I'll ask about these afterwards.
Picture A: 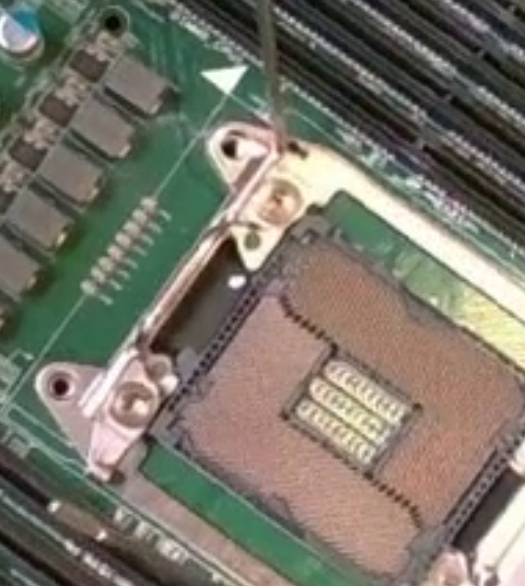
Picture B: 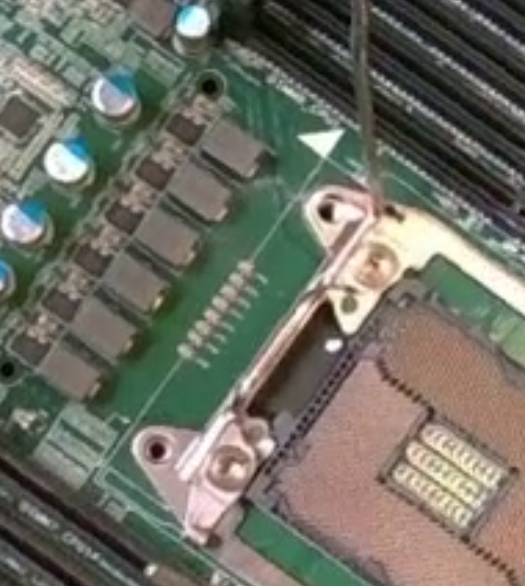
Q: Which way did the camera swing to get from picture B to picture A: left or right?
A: right
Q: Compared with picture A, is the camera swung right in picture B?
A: no
